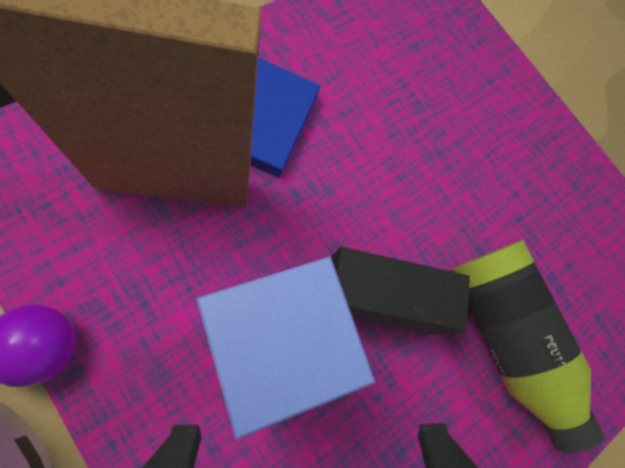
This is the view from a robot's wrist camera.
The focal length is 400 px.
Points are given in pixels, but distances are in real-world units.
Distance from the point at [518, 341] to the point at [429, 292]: 6.5 centimetres
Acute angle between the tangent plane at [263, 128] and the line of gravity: 90°
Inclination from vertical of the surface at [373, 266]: 90°
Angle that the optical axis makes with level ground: 71°
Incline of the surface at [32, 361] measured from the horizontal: 38°
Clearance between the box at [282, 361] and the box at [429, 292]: 1.7 centimetres
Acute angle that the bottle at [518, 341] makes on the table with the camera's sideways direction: 67°
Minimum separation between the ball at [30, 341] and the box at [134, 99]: 7.9 centimetres
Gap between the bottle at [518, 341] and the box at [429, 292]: 0.7 centimetres
